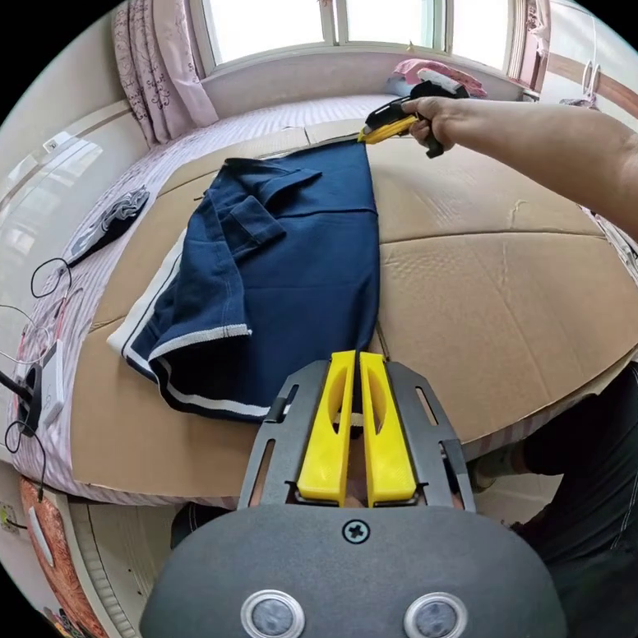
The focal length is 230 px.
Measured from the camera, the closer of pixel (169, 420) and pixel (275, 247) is pixel (169, 420).
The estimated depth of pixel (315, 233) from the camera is 51.5 cm.
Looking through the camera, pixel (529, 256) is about 44.1 cm away.
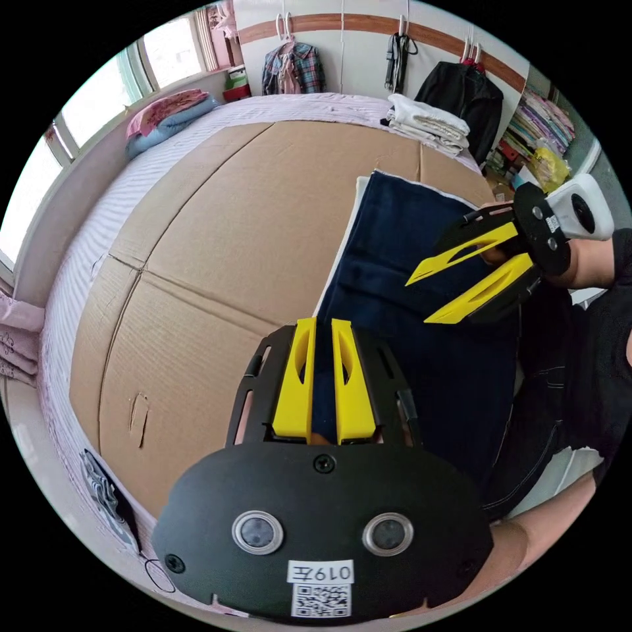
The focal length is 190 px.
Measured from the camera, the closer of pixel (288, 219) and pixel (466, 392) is pixel (466, 392).
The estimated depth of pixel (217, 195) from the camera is 54.2 cm.
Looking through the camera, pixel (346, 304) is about 37.9 cm away.
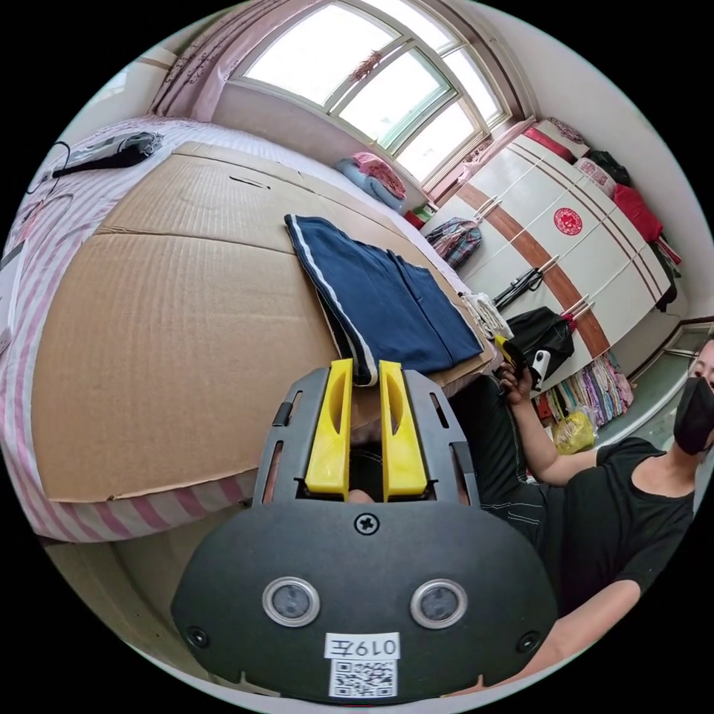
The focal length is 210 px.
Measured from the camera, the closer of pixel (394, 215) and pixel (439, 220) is pixel (394, 215).
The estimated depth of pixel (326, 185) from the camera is 124.7 cm.
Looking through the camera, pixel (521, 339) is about 283.8 cm away.
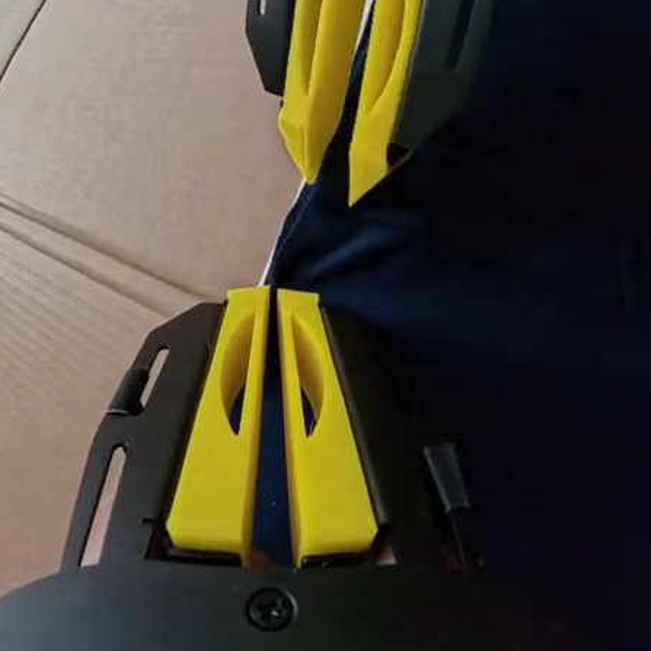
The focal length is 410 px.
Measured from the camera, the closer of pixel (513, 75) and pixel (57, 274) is pixel (513, 75).
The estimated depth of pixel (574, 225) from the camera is 30.7 cm.
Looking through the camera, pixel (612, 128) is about 30.1 cm away.
